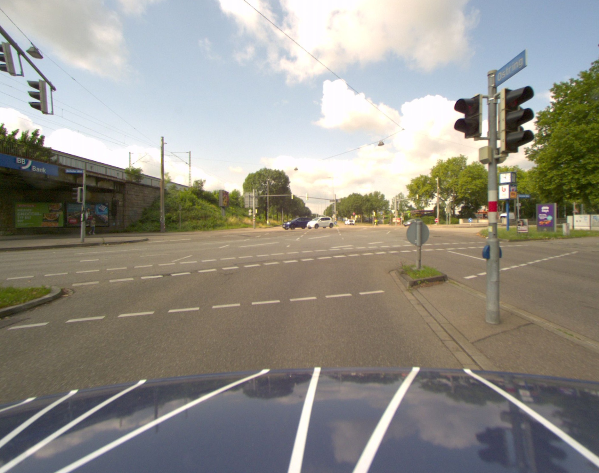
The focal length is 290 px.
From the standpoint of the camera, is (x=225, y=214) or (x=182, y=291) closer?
(x=182, y=291)

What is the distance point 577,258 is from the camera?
455 inches

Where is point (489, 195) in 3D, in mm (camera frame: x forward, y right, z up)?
(72755, 49884, 10839)

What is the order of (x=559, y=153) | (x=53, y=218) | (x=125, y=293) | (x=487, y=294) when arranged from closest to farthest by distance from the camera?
(x=487, y=294) → (x=125, y=293) → (x=559, y=153) → (x=53, y=218)

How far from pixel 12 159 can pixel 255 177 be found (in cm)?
4363

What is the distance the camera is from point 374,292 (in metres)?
6.76

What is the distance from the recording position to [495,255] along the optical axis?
12.6m

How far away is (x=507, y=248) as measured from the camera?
15.6m

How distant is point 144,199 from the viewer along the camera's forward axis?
4033 cm

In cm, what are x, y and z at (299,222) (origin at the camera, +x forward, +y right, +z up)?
(3918, 19, 191)

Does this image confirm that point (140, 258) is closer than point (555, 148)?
Yes

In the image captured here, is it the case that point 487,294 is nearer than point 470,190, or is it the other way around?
point 487,294

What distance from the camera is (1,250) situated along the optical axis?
600 inches

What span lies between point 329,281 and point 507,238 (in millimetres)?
17826

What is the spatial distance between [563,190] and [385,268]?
31.5m

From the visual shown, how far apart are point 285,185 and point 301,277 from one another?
61947 millimetres

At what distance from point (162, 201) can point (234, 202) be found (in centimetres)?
4231

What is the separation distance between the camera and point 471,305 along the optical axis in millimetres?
4901

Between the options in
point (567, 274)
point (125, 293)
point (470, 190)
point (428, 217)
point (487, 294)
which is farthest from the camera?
point (428, 217)

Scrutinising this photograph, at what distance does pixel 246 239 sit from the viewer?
867 inches

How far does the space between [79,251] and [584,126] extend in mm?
39143

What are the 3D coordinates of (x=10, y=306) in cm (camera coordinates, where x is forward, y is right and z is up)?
(592, -540, -130)

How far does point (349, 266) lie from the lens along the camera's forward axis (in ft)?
34.2
